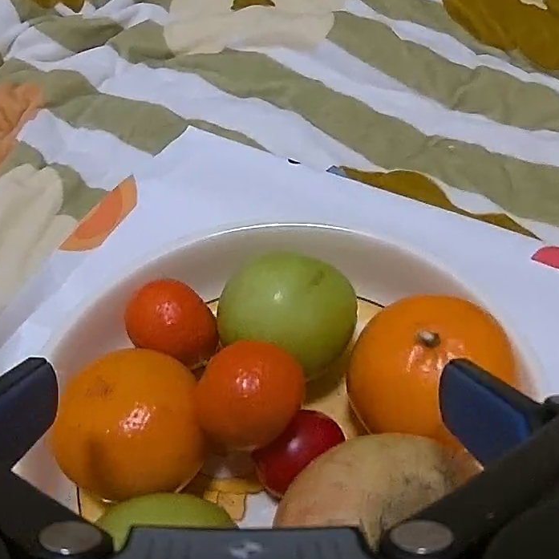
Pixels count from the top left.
Query: The small mandarin width?
Result: Around 3.2cm across.
Query: Length of the straight line joining the small mandarin seen at column 249, row 392 and the brownish pear seen at column 382, row 485?
Result: Roughly 5.2cm in a straight line.
Query: Could you estimate how far the bowl is from the camera?
Result: Looks like 24.4cm.
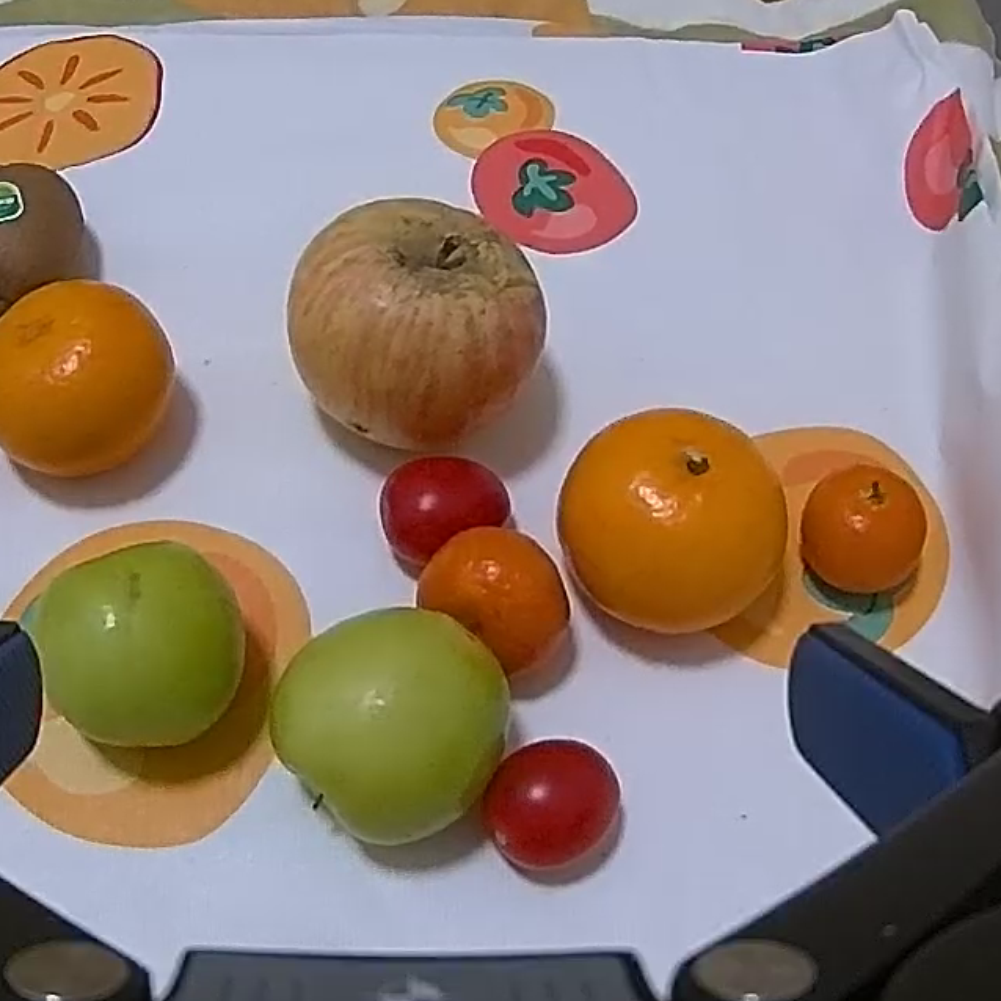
Query: The apple width?
Result: Around 7.1cm across.
Query: Length of the straight line joining the apple seen at column 414, row 319 and the orange seen at column 74, row 378?
Result: Roughly 9.7cm in a straight line.
Query: Could you estimate how far the orange is from the camera?
Result: Looks like 31.8cm.
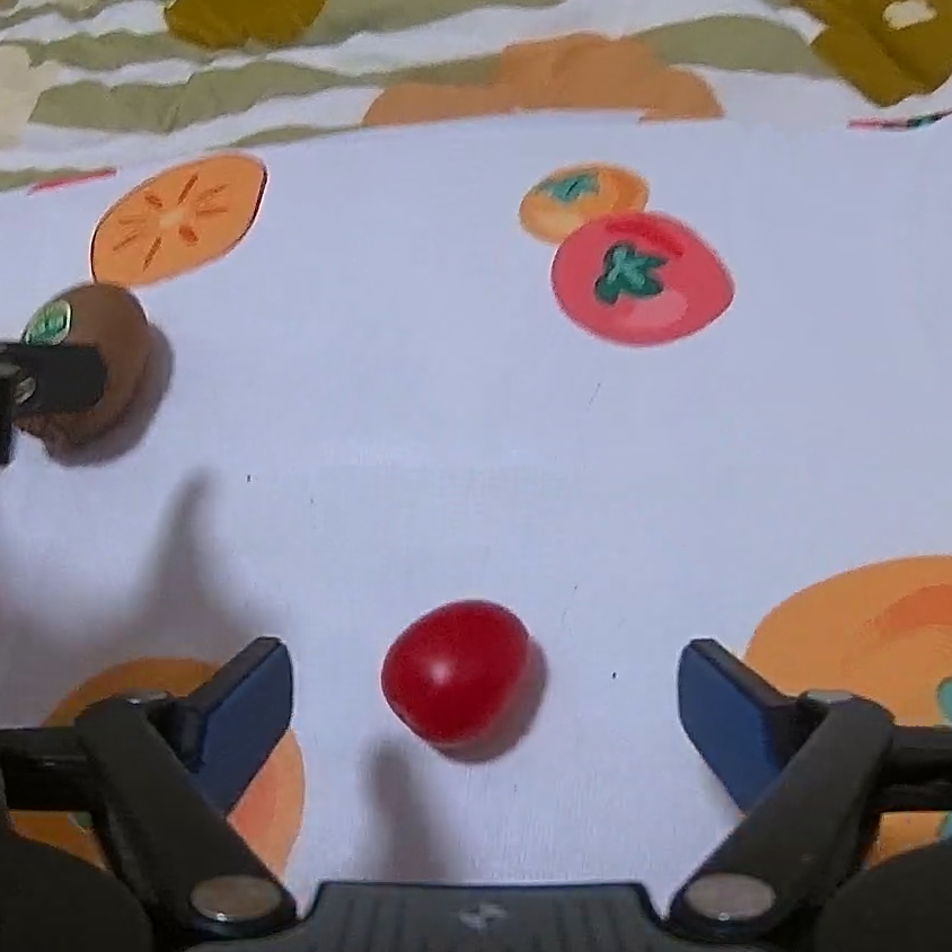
Query: The cherry tomato width?
Result: Around 3.5cm across.
Query: Could you estimate how far the cherry tomato is from the camera?
Result: Looks like 18.1cm.
